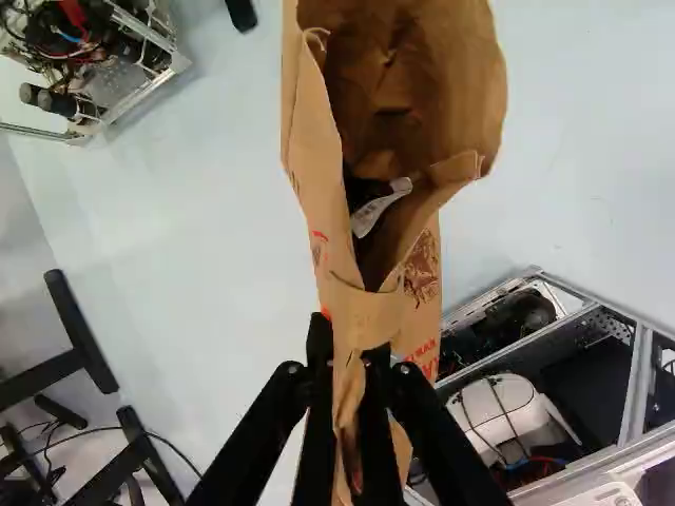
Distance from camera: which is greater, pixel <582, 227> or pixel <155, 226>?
pixel <155, 226>
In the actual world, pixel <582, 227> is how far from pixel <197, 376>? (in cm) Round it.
145
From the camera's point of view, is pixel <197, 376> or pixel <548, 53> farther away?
pixel <197, 376>
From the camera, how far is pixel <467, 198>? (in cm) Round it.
73
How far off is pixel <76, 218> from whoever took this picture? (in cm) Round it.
98
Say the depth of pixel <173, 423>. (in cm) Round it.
112
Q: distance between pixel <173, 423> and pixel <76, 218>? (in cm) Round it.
96
